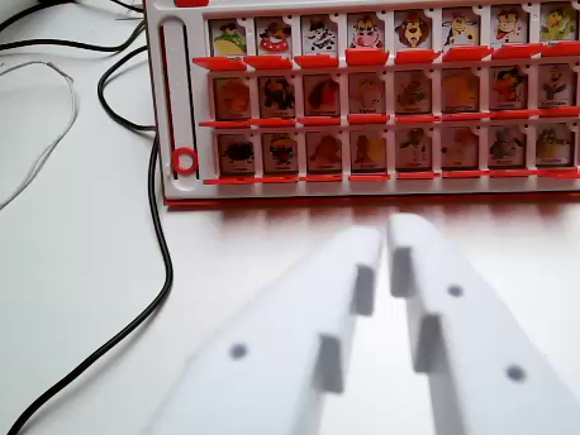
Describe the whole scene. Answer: A red and white game board with rows of small cartoon picture cards in flip-up red frames lies on a white surface. Black cables and a thin pale wire run along the left side. The pale, blurry fingers of a gripper reach in from the bottom.
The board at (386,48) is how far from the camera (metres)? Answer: 0.283 m
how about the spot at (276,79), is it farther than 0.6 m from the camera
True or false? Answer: False
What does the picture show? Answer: A gripper is held over a white surface near a red and white board of cartoon picture tiles, with some cables to the left.
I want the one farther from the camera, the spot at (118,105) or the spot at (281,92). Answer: The spot at (118,105)
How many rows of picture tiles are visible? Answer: Three rows.
